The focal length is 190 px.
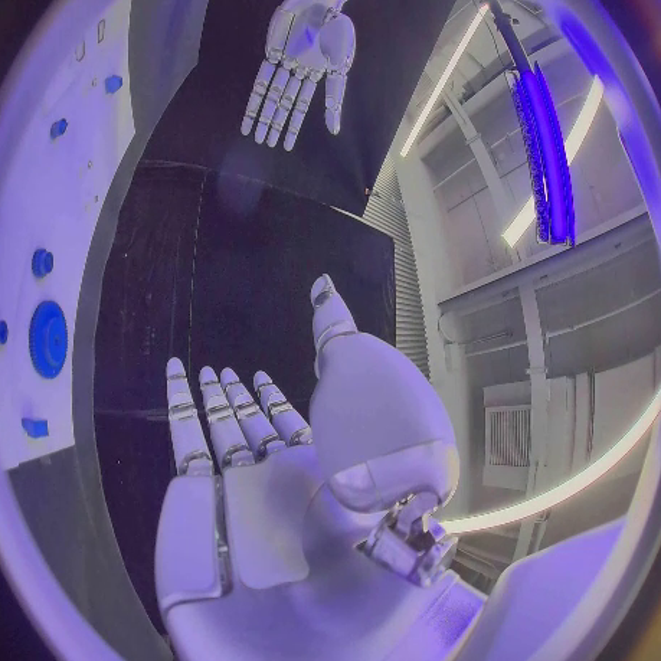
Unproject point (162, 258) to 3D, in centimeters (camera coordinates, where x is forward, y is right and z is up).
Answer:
(55.9, -65.3, 22.4)

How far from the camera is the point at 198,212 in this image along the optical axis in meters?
0.629

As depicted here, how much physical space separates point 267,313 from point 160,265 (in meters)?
0.476

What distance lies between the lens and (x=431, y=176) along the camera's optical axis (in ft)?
7.404

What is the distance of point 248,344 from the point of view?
751mm

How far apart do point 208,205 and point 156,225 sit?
22.9 centimetres

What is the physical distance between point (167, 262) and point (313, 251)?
2.157 ft

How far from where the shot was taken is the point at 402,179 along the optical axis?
1.743 meters

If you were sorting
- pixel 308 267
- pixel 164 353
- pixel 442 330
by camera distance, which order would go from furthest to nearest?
pixel 442 330
pixel 308 267
pixel 164 353

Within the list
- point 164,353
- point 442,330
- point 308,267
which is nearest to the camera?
point 164,353

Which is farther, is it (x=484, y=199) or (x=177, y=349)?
(x=484, y=199)

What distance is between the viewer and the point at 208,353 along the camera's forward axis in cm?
66.6

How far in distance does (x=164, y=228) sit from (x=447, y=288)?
2412 millimetres

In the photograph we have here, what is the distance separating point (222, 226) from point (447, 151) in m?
2.979

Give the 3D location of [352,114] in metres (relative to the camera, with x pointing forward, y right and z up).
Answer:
(0.813, 0.129, 0.954)

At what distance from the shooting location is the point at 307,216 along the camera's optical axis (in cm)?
91.4

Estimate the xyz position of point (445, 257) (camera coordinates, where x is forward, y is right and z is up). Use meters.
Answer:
(2.033, 1.386, 0.699)

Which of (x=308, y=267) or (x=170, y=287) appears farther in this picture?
(x=308, y=267)

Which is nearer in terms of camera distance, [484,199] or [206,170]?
[206,170]

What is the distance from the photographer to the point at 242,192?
72.9 centimetres

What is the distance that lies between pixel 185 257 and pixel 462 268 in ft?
8.741

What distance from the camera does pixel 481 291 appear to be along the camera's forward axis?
1.571 meters

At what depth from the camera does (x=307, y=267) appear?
90.3 cm
